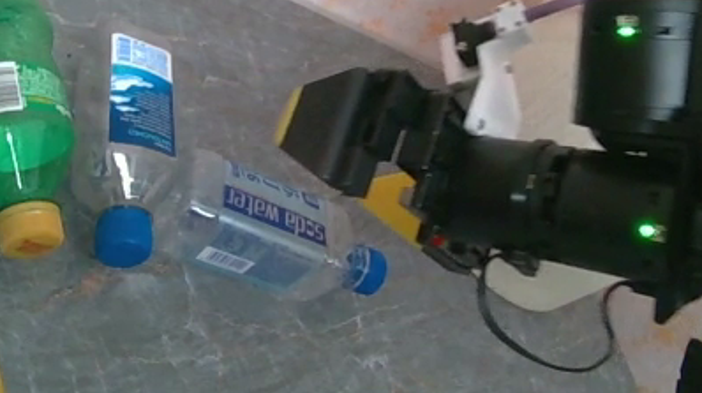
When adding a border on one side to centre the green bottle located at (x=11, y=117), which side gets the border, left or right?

Left

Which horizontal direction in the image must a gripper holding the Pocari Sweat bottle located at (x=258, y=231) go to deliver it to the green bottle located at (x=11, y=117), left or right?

Left

